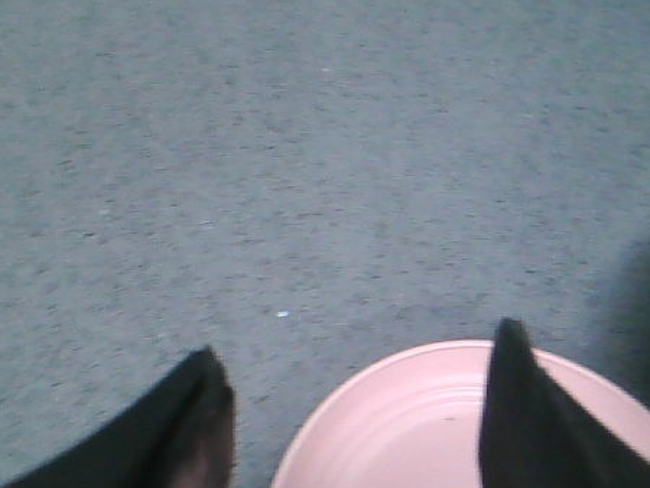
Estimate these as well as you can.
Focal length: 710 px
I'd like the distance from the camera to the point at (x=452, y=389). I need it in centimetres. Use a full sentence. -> Seen from the camera, the point at (x=452, y=389) lies at a depth of 33.4 cm.
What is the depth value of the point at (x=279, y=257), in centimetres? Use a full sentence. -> The z-distance from the camera to the point at (x=279, y=257) is 38.9 cm.
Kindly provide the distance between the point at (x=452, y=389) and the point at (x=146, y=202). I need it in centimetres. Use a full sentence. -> The estimated distance from the point at (x=146, y=202) to the point at (x=452, y=389) is 20.1 cm.
